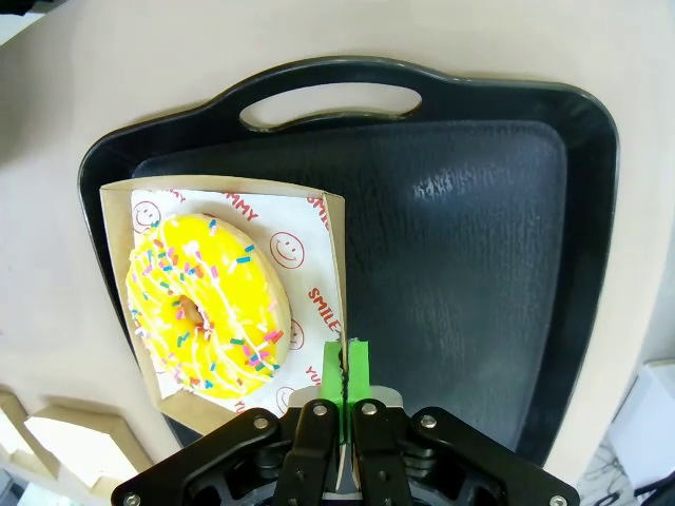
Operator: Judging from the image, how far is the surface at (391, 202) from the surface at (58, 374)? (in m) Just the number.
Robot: 0.328
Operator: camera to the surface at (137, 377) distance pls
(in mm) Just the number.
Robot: 261
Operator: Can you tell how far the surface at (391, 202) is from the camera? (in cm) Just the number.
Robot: 19.3
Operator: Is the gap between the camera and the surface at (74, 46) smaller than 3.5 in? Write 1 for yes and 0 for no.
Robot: 0
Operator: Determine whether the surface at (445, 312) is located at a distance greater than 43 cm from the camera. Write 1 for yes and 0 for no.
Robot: 0
